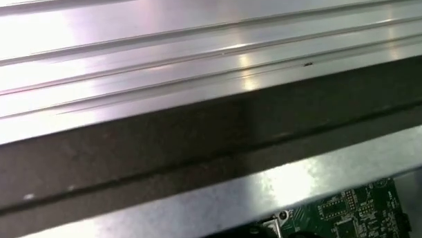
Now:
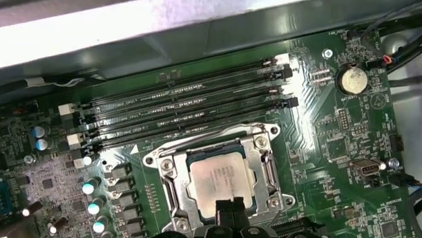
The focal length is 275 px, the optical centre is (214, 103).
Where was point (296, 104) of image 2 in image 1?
hidden
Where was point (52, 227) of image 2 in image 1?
out of view
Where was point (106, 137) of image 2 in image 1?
hidden
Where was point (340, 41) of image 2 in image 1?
hidden
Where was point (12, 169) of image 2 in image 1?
out of view
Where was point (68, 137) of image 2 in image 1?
out of view
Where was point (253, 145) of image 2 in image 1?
hidden
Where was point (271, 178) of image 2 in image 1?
out of view
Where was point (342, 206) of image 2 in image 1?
out of view
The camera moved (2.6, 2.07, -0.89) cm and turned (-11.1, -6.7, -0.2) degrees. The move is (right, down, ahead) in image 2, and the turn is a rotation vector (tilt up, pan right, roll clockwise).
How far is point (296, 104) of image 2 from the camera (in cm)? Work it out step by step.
In image 1: hidden, so can't triangulate
Estimated depth ≈ 18.8 cm
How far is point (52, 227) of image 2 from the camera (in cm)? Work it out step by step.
In image 1: out of view, so can't triangulate
Estimated depth ≈ 18.6 cm
